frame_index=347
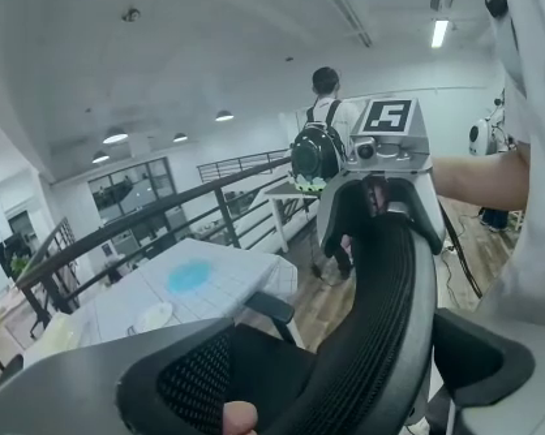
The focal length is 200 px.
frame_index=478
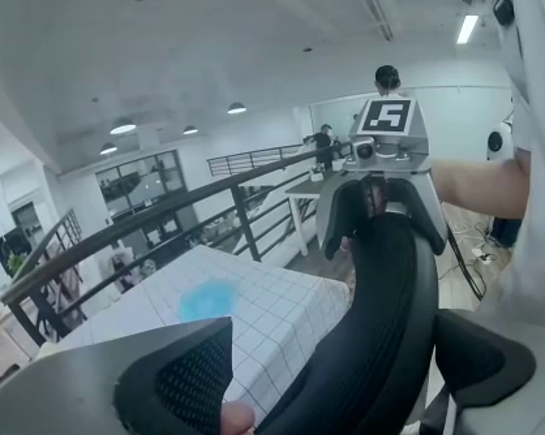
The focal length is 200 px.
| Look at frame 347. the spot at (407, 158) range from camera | 0.2 m |
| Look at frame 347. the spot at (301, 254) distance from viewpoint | 2.2 m |
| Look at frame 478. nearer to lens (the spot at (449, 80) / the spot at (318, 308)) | the spot at (318, 308) |
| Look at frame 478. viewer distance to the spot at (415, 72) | 3.1 m |
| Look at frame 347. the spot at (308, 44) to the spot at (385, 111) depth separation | 3.6 m |
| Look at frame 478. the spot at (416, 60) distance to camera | 2.9 m |
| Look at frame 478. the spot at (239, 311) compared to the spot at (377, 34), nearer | the spot at (239, 311) |
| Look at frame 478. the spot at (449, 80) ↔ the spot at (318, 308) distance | 5.4 m |
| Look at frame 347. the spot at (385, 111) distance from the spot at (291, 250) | 2.2 m |
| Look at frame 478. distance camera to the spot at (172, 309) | 0.7 m |
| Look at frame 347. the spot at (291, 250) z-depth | 2.3 m |
